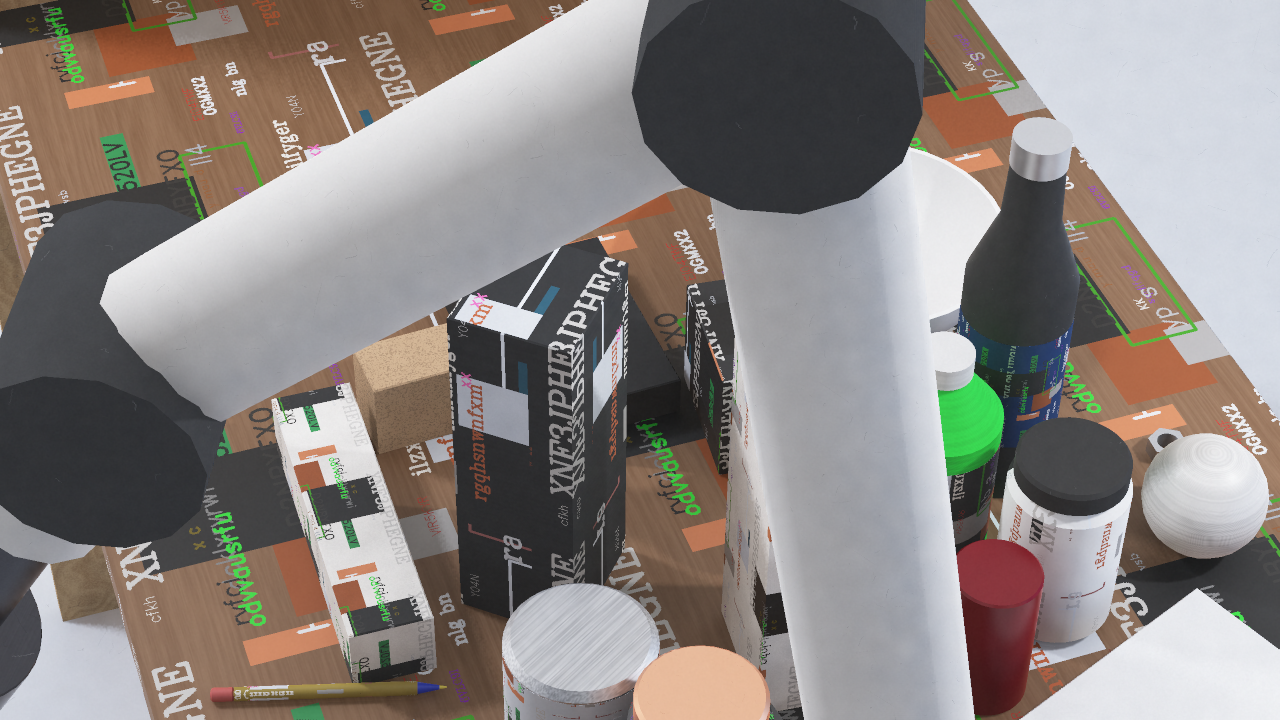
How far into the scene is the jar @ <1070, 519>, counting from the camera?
1.34 m
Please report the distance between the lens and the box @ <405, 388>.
1.48 m
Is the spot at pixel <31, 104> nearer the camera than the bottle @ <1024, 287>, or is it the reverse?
the bottle @ <1024, 287>
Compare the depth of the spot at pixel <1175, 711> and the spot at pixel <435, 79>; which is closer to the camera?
the spot at pixel <1175, 711>
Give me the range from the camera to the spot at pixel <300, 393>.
1.48 m
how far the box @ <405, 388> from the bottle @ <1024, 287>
0.34 m
